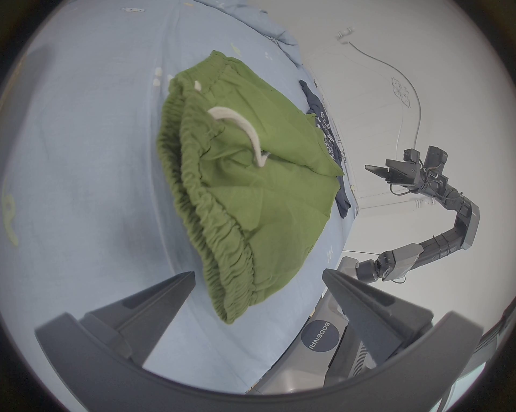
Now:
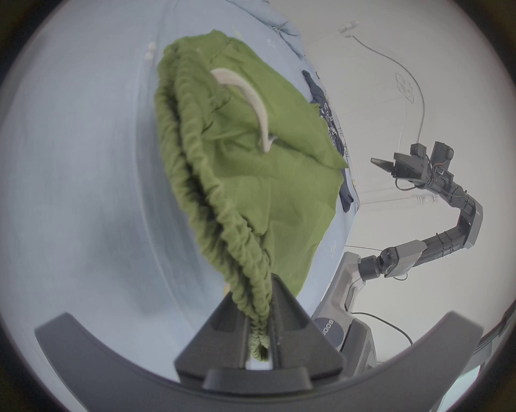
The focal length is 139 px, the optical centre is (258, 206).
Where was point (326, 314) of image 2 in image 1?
[323, 317]
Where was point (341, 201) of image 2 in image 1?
[338, 207]
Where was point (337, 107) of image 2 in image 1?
[335, 113]
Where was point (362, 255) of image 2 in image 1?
[360, 260]
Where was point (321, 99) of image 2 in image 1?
[317, 108]
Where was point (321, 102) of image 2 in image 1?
[317, 111]
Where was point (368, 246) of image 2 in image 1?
[366, 250]
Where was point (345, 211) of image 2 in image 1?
[342, 216]
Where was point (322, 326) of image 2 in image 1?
[319, 328]
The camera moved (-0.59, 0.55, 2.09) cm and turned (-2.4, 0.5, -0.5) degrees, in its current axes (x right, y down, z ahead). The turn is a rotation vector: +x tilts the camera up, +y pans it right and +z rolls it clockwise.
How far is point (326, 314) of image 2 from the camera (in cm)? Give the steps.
Same point in image 1: (323, 317)
Lens distortion: too large to triangulate
Depth by eye ≈ 23.1 cm
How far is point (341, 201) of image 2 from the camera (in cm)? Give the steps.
Same point in image 1: (338, 207)
Lens distortion: too large to triangulate
Depth by eye ≈ 44.6 cm
